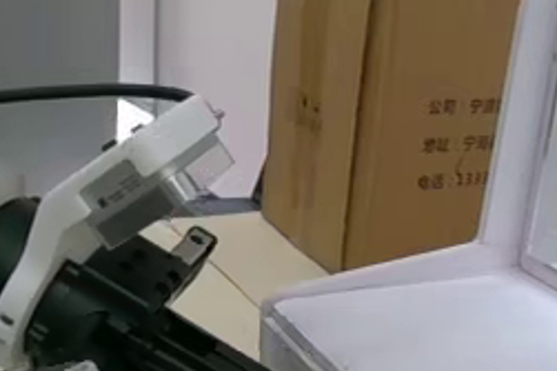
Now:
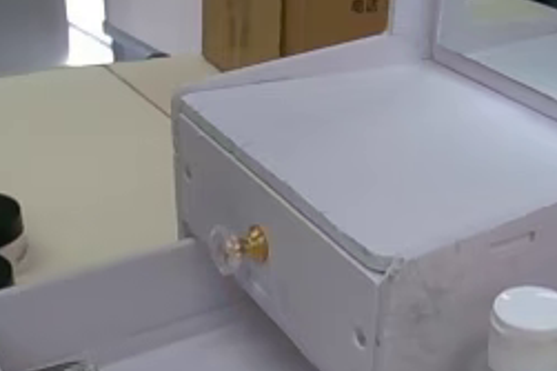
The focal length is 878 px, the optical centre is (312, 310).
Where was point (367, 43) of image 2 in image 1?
[456, 251]
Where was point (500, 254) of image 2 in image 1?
out of view
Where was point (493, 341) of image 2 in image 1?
out of view
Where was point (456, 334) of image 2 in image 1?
out of view
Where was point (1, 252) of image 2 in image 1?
out of view
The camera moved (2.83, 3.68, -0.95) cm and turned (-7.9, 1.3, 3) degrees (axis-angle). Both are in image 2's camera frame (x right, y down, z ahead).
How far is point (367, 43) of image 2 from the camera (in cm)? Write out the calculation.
Same point in image 1: (456, 251)
Lens distortion: small
With the camera's turn undone = (456, 251) rotated by (7.9, -1.3, -3) degrees = (432, 121)
Shift in y = 121 - 43 = 78 px
Pixels from centre = 121 - 310 = -189 px
Depth = (focal length * move down - pixels from centre * move ahead) / shift = (878 * 3.68 - (-189) * (-0.95)) / 78 = (3231.04 - 179.55) / 78 = 3051.49 / 78 = 39.1 cm
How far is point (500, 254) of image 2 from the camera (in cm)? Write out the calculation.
Same point in image 1: out of view, so can't triangulate
Estimated depth ~ 26.6 cm
